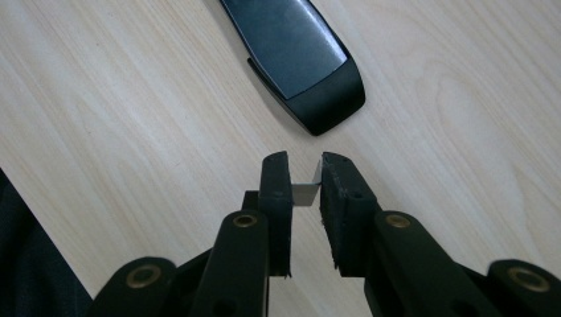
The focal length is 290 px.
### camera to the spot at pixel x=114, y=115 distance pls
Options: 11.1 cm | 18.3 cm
18.3 cm

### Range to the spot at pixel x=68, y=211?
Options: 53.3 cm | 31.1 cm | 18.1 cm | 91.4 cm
18.1 cm

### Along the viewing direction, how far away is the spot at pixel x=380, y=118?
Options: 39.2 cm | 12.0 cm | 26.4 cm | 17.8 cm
17.8 cm

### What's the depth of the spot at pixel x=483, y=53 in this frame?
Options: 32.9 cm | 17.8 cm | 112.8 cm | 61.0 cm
17.8 cm

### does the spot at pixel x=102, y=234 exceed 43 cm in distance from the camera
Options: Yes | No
No

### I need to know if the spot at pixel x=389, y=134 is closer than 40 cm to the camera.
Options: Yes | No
Yes

